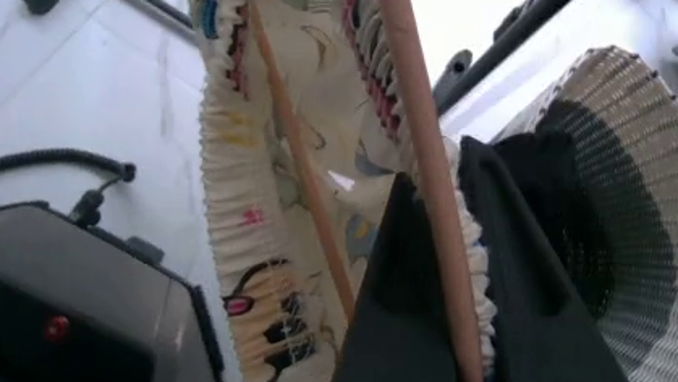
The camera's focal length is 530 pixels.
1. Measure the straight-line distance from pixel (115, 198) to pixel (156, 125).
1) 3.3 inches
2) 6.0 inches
2)
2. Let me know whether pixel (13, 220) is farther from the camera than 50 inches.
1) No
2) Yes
1)
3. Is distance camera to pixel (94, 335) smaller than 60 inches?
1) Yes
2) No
1)
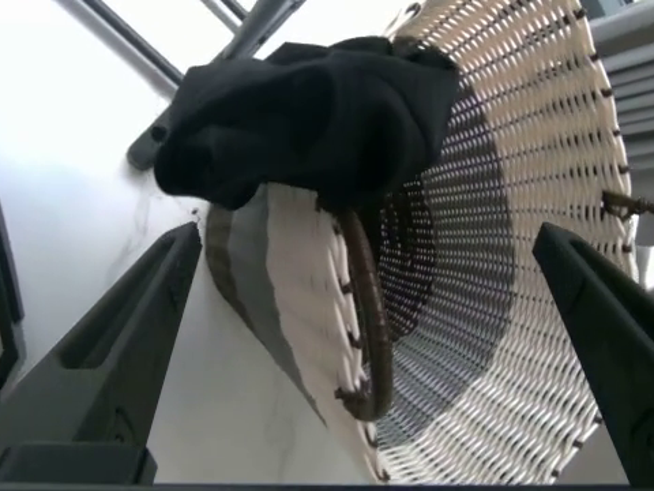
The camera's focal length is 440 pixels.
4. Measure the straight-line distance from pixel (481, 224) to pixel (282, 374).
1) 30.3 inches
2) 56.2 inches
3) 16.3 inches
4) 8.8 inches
3)
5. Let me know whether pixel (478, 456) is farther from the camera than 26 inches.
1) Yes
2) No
2)
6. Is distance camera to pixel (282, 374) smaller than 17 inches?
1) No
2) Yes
1)
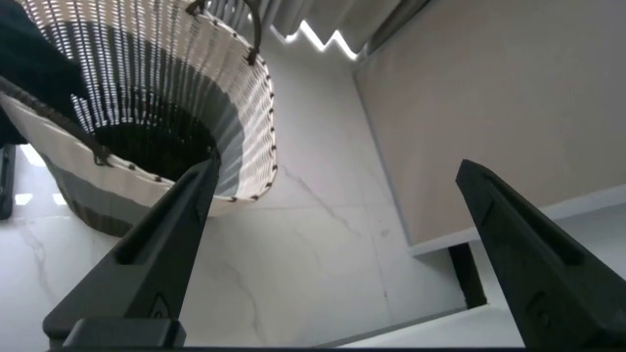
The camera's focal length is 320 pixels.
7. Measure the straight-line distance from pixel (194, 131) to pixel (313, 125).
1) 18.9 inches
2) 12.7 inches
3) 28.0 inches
1)
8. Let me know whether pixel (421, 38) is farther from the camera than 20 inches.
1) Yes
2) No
1)
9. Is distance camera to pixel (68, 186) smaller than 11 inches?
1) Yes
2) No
2)
